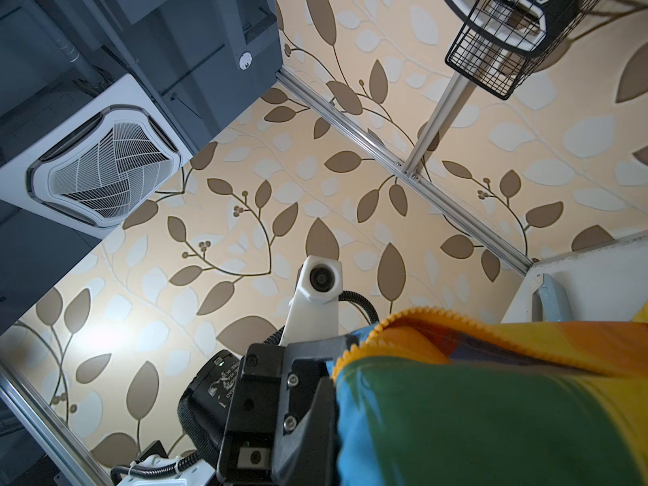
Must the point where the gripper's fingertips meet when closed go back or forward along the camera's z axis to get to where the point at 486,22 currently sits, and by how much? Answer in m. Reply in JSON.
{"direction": "forward", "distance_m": 0.177}

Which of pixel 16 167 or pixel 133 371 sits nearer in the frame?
pixel 133 371

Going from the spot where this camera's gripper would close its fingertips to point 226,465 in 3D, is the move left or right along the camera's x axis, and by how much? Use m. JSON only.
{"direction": "left", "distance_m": 0.056}

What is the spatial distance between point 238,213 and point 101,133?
155.6cm

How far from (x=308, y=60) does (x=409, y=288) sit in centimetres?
67.8

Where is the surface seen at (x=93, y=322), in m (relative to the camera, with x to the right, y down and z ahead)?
(-0.573, 0.185, 0.715)

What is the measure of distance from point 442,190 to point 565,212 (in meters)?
0.290

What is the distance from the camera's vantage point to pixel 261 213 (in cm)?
79.4

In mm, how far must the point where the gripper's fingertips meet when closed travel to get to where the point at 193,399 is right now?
207

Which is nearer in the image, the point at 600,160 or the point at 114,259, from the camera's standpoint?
the point at 600,160

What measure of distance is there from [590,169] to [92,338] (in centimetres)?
112.6

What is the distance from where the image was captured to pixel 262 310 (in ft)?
2.387

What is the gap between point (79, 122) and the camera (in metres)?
1.603

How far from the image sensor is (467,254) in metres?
0.776

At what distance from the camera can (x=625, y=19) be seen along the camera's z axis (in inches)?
12.19

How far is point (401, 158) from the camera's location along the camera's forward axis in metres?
0.805

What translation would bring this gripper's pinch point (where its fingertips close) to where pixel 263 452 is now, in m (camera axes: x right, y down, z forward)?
(-0.038, 0.065, 0.066)

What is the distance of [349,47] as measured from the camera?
64.6 centimetres

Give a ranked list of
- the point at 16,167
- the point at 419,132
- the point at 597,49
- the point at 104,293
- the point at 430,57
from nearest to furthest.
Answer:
the point at 597,49, the point at 430,57, the point at 419,132, the point at 104,293, the point at 16,167

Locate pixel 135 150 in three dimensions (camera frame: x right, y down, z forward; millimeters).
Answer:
(-1314, -611, 1960)

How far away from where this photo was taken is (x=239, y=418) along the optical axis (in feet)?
0.560

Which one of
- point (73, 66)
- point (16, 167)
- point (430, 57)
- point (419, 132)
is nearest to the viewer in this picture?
point (430, 57)

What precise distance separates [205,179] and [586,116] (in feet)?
2.847

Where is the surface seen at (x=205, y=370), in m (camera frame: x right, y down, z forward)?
(-0.109, 0.110, 0.261)

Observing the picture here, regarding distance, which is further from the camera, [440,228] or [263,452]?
[440,228]

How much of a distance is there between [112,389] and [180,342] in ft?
0.561

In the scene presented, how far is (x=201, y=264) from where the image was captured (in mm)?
755
